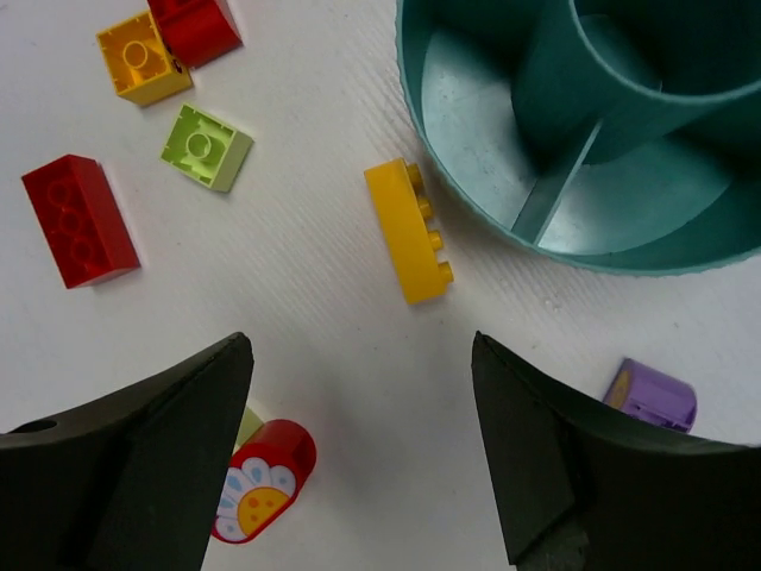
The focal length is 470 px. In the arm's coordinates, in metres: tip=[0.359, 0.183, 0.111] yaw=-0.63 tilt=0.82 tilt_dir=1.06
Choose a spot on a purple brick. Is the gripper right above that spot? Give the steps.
Purple brick: pixel (654, 397)
Spot straight below the gripper: (390, 310)
Offset right in the picture: about 0.125 m
Offset up in the picture: about -0.035 m
Picture right, in the arm's axes = (cos(yaw), sin(yaw)) = (cos(-0.63), sin(-0.63)) = (0.808, -0.589)
Picture up, in the arm's axes = (-sin(yaw), cos(yaw)) = (0.589, 0.808)
Move = offset right * picture right + offset up * picture up = 0.125 * (0.808, -0.589) + (-0.035) * (0.589, 0.808) = (0.080, -0.102) m
New position = tip + move = (0.359, 0.183) + (0.080, -0.102) = (0.439, 0.081) m
Length of the move = sqrt(0.080^2 + (-0.102)^2) = 0.130 m
Lined up (within 0.02 m)? 0.130 >= 0.02, so no
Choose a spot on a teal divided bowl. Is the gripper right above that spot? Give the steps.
Teal divided bowl: pixel (592, 125)
Spot straight below the gripper: (390, 310)
Offset right in the picture: about 0.069 m
Offset up in the picture: about 0.067 m
Picture right, in the arm's axes = (cos(yaw), sin(yaw)) = (cos(-0.63), sin(-0.63)) = (0.808, -0.589)
Picture up, in the arm's axes = (-sin(yaw), cos(yaw)) = (0.589, 0.808)
Move = offset right * picture right + offset up * picture up = 0.069 * (0.808, -0.589) + 0.067 * (0.589, 0.808) = (0.095, 0.013) m
New position = tip + move = (0.359, 0.183) + (0.095, 0.013) = (0.454, 0.196) m
Length of the move = sqrt(0.095^2 + 0.013^2) = 0.096 m
Lined up (within 0.02 m)? 0.096 >= 0.02, so no
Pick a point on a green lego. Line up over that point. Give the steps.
Green lego: pixel (207, 149)
Spot straight below the gripper: (390, 310)
Offset right in the picture: about -0.091 m
Offset up in the picture: about 0.080 m
Picture right, in the arm's axes = (cos(yaw), sin(yaw)) = (cos(-0.63), sin(-0.63)) = (0.808, -0.589)
Picture up, in the arm's axes = (-sin(yaw), cos(yaw)) = (0.589, 0.808)
Move = offset right * picture right + offset up * picture up = -0.091 * (0.808, -0.589) + 0.080 * (0.589, 0.808) = (-0.026, 0.118) m
New position = tip + move = (0.359, 0.183) + (-0.026, 0.118) = (0.333, 0.301) m
Length of the move = sqrt((-0.026)^2 + 0.118^2) = 0.121 m
Already lined up (within 0.02 m)? 0.121 >= 0.02, so no
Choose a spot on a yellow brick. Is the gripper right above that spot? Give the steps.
Yellow brick: pixel (146, 74)
Spot straight below the gripper: (390, 310)
Offset right in the picture: about -0.124 m
Offset up in the picture: about 0.119 m
Picture right, in the arm's axes = (cos(yaw), sin(yaw)) = (cos(-0.63), sin(-0.63)) = (0.808, -0.589)
Picture up, in the arm's axes = (-sin(yaw), cos(yaw)) = (0.589, 0.808)
Move = offset right * picture right + offset up * picture up = -0.124 * (0.808, -0.589) + 0.119 * (0.589, 0.808) = (-0.030, 0.169) m
New position = tip + move = (0.359, 0.183) + (-0.030, 0.169) = (0.329, 0.352) m
Length of the move = sqrt((-0.030)^2 + 0.169^2) = 0.172 m
Lined up (within 0.02 m)? 0.172 >= 0.02, so no
